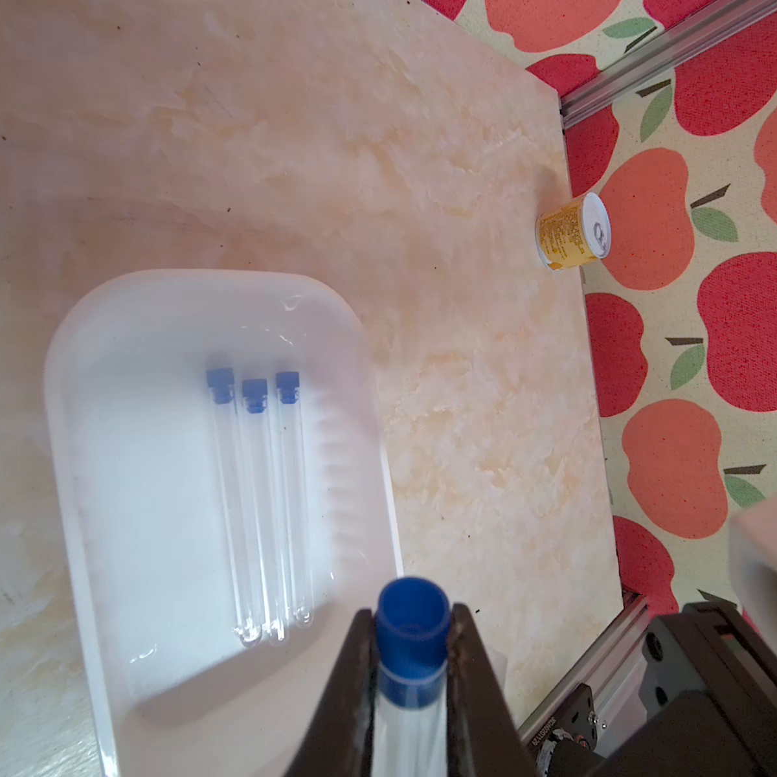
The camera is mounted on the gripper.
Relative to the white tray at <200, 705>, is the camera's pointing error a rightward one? yes
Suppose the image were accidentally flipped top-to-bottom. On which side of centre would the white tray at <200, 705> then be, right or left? left
